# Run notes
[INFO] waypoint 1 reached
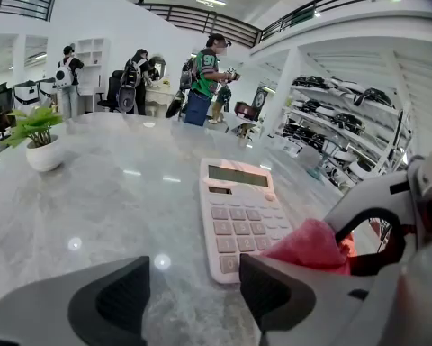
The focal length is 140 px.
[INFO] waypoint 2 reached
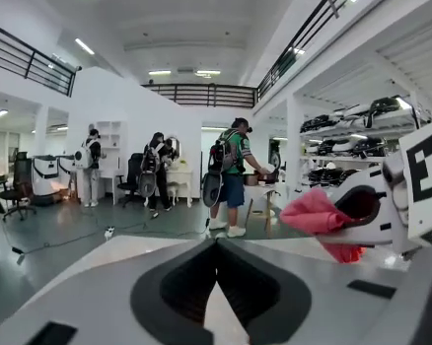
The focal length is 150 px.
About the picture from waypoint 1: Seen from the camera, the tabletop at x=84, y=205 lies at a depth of 0.103 m.
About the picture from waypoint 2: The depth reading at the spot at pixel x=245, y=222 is 2.398 m.
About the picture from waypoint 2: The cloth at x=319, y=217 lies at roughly 0.148 m from the camera.
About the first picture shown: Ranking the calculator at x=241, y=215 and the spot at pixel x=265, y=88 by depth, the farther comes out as the spot at pixel x=265, y=88.
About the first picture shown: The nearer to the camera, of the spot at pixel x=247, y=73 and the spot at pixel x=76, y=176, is the spot at pixel x=76, y=176.
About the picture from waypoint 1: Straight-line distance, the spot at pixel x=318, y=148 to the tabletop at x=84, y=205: 2.318 m.
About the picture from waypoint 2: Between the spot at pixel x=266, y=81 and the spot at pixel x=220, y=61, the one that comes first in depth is the spot at pixel x=266, y=81.
